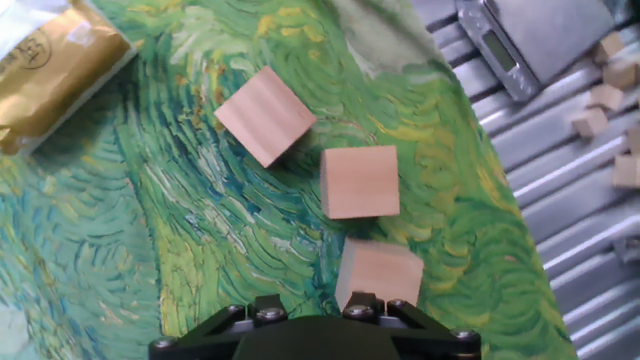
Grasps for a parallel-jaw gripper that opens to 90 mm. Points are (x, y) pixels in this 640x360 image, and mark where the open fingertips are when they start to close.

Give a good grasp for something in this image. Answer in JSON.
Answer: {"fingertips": [[231, 151], [300, 89]]}

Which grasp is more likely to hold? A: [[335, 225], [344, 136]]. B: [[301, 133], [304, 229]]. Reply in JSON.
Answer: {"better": "A", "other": "slips"}

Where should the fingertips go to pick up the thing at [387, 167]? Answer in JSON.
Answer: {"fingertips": [[310, 182], [400, 179]]}

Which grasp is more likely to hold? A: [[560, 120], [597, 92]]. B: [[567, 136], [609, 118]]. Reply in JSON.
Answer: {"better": "B", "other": "slips"}

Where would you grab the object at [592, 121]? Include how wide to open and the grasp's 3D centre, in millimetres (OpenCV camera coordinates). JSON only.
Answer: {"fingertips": [[578, 104], [598, 140]], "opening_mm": 43, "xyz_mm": [267, -54, 456]}

